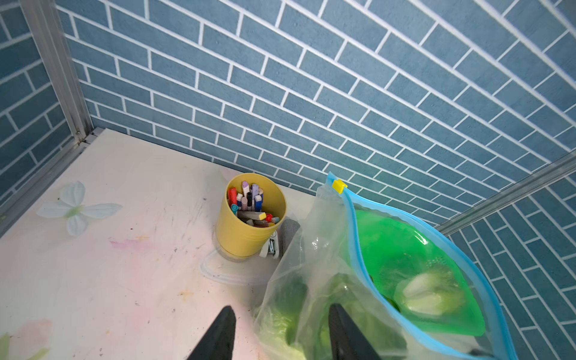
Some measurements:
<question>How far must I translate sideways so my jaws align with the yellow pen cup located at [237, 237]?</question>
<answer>7.8cm to the left</answer>
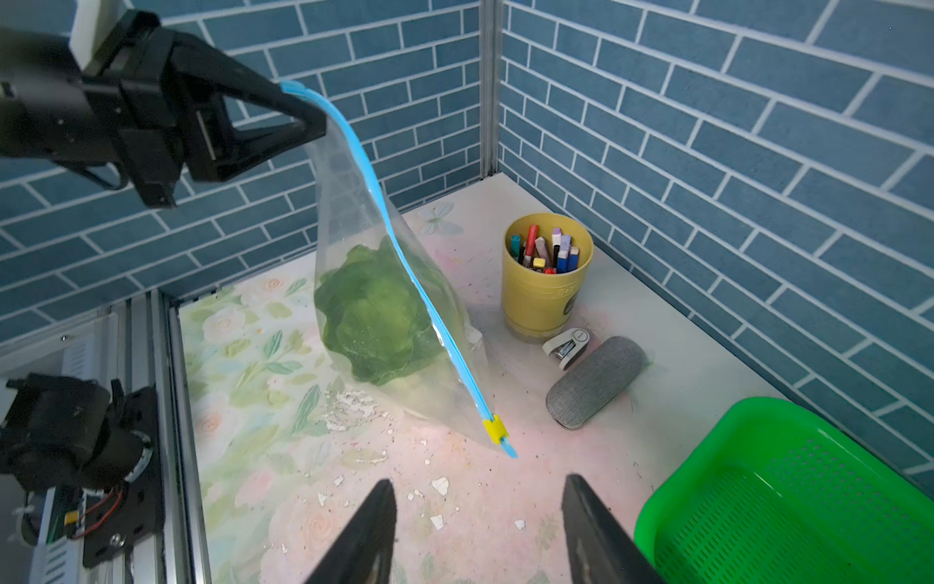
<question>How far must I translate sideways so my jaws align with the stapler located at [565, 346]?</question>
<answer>13.8cm to the right</answer>
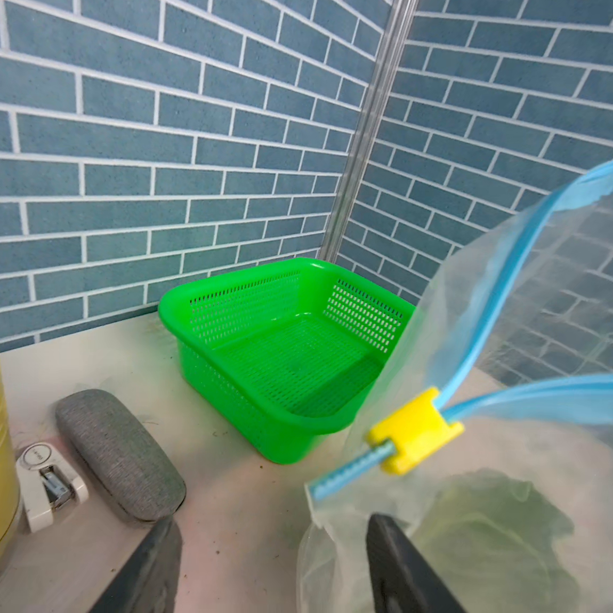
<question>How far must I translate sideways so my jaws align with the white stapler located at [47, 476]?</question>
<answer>18.8cm to the left</answer>
